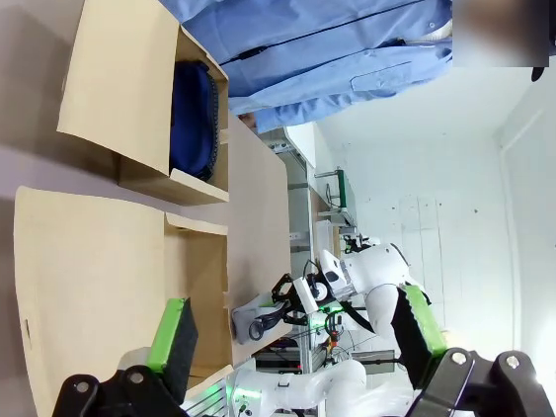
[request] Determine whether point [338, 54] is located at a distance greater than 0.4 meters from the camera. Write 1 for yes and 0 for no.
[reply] 1
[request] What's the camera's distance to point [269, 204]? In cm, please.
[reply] About 107 centimeters.
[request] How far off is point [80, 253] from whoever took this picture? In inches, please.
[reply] That's 11 inches.
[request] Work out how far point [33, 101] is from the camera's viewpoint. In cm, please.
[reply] 31 centimeters from the camera.
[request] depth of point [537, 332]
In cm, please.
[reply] Roughly 272 centimeters.
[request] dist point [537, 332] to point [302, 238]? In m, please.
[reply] That's roughly 2.69 meters.
